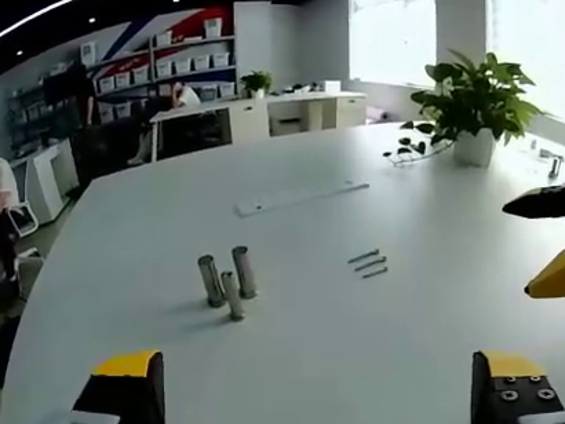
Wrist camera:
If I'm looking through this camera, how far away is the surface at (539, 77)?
149.3 cm
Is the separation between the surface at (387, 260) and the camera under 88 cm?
yes
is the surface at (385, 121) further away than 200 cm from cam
yes
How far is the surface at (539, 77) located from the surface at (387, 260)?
252.3 cm
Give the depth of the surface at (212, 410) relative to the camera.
21.3 cm
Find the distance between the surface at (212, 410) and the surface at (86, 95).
426.8 cm
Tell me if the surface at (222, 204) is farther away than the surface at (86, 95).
no
